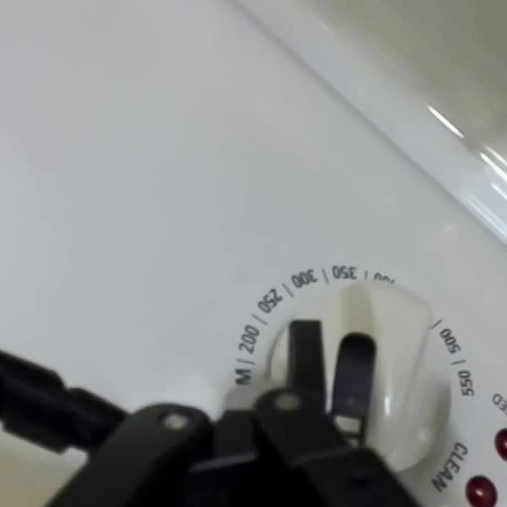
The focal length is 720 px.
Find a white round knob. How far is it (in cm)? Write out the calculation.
Position in the image: (375, 309)
Edge pixels: (349, 285), (426, 455)
Size in pixels = √((426 − 349)² + (455 − 285)²) = 187 px
Real size ≈ 5.1 cm
Depth = focal length × real size / size in pixels = 720 × 5.1 / 187 = 19.6 cm
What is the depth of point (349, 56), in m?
0.36
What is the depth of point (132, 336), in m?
0.18
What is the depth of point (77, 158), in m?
0.20
